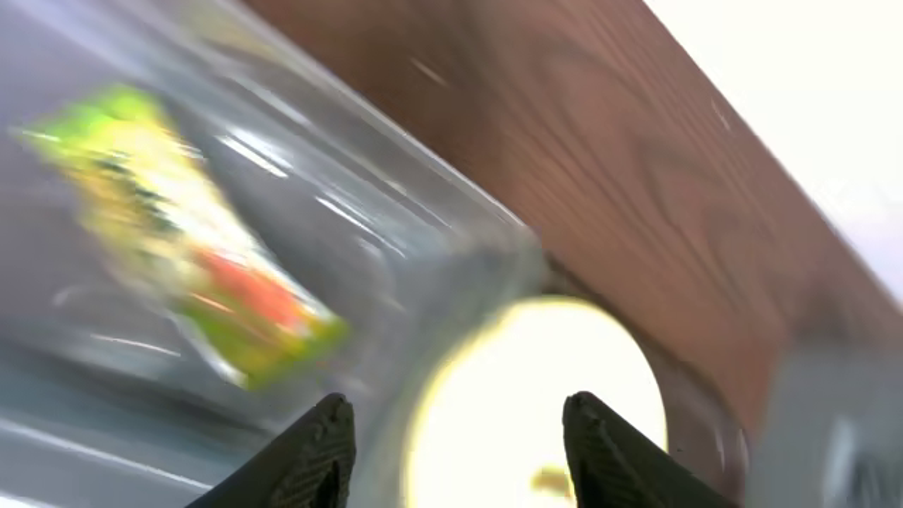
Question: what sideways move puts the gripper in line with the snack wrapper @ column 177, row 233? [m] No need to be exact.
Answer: Roughly 0.12 metres left for the snack wrapper @ column 177, row 233.

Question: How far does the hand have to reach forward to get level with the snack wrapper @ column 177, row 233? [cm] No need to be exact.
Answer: About 11 centimetres.

